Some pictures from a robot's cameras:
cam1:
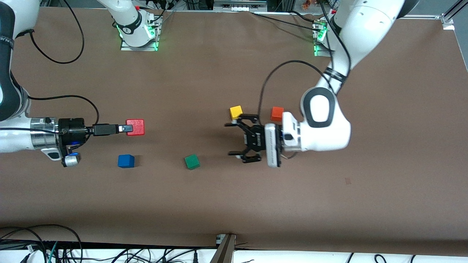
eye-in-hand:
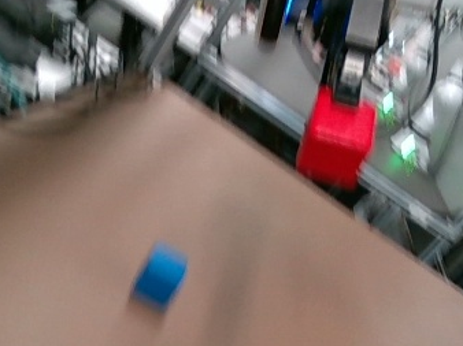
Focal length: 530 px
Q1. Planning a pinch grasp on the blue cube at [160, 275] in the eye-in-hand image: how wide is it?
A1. Approximately 2.1 inches

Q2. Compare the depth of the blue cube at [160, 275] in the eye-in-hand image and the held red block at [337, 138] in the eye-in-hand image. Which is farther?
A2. The blue cube

